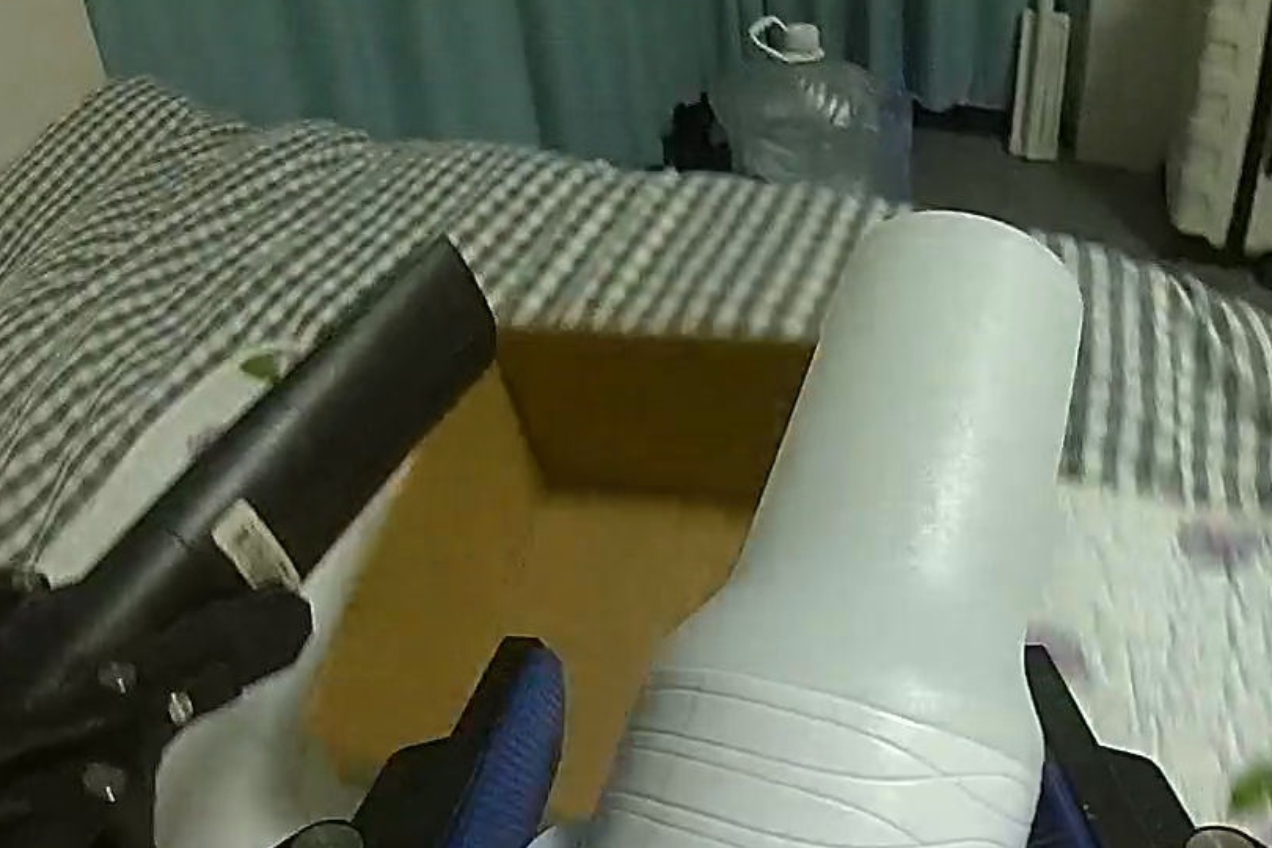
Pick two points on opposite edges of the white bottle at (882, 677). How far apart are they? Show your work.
Real size ≈ 3.6 cm
Edge pixels: (712, 597), (1041, 752)
Size in the image = √((1041 - 712)² + (752 - 597)²) = 364 px
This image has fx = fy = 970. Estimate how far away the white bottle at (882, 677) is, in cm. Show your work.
Depth = focal length · real size / size in the image = 970 · 3.6 / 364 = 9.6 cm
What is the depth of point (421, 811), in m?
0.08
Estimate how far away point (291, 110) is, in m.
1.21
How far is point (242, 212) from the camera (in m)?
0.65
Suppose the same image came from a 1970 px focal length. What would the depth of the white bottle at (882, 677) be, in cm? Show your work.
Depth = focal length · real size / size in the image = 1970 · 3.6 / 364 = 19.5 cm
